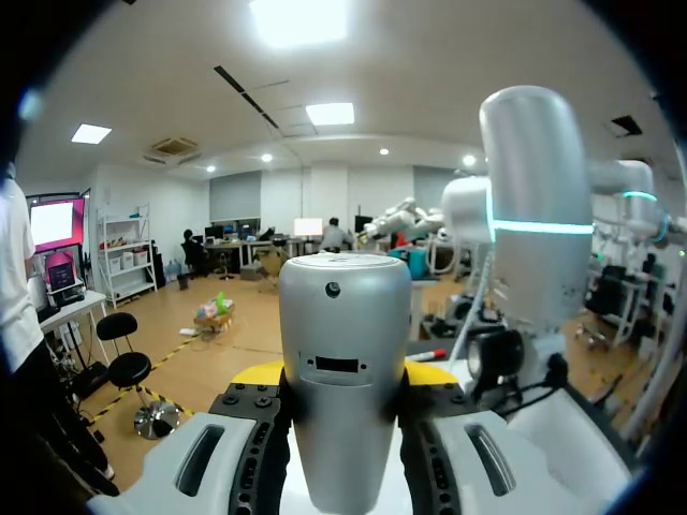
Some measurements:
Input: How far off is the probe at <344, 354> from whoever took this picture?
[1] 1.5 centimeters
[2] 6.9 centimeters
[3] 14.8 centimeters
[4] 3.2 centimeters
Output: 2
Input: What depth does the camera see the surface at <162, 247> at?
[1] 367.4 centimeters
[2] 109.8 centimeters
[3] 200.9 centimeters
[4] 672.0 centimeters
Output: 1
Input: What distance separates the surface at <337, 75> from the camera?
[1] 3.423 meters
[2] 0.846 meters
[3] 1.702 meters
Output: 3
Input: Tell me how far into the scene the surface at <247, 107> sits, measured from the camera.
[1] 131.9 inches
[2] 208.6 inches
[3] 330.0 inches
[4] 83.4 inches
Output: 4
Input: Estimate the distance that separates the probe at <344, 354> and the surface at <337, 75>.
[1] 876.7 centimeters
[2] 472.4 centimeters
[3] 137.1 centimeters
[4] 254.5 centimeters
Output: 4
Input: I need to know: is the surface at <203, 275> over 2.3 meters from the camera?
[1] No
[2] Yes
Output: 2
